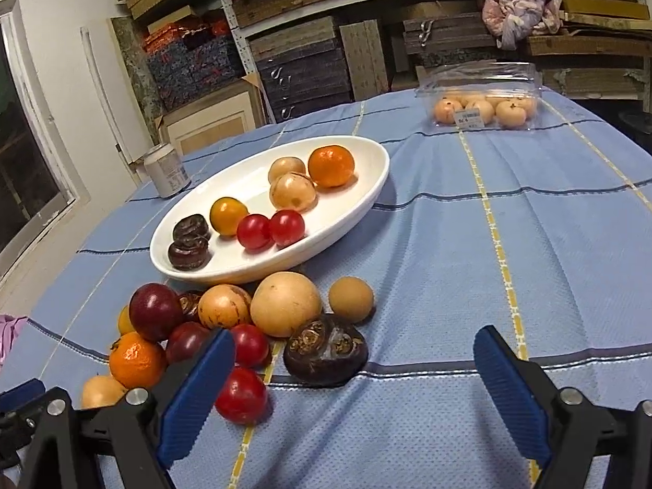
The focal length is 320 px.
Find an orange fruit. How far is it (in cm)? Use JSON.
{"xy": [331, 164], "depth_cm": 30.4}
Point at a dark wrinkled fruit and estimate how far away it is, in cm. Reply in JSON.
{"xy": [325, 353], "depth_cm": 15.9}
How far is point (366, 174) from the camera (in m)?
0.319
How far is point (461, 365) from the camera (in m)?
0.154
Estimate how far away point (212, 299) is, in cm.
19.8
